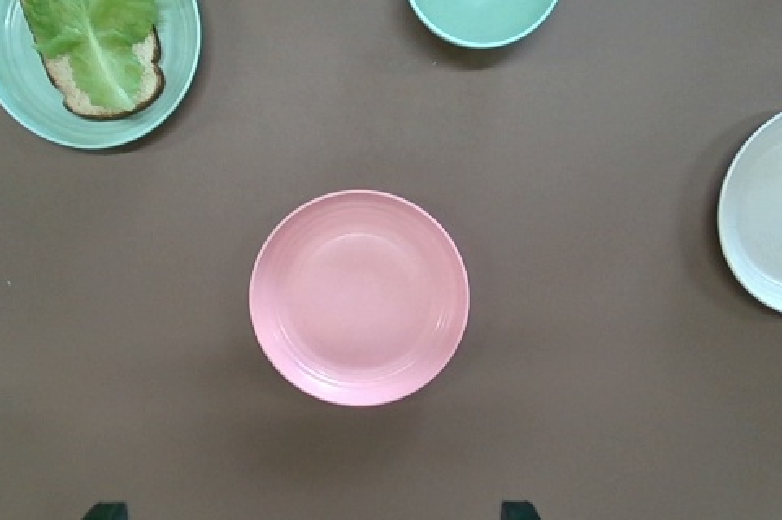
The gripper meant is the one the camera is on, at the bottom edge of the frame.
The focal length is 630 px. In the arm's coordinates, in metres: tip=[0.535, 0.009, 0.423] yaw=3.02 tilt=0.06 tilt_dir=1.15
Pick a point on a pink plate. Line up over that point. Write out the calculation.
Pink plate: pixel (360, 291)
Going straight down, the gripper lands at: (354, 276)
Error right in the picture ≈ 0.006 m
Error up in the picture ≈ -0.014 m
Picture right, in the arm's axes = (cos(yaw), sin(yaw)) = (cos(3.02), sin(3.02)) = (-0.993, 0.121)
Picture up, in the arm's axes = (-sin(yaw), cos(yaw)) = (-0.121, -0.993)
Move = error right × picture right + error up × picture up = 0.006 × (-0.993, 0.121) + (-0.014) × (-0.121, -0.993) = (-0.004, 0.015) m
Goal = tip + move = (0.535, 0.009) + (-0.004, 0.015) = (0.531, 0.024) m
Length of the move = √((-0.004)² + 0.015²) = 0.016 m
Lined up to begin with (within 0.02 m)? 0.016 < 0.02, so yes
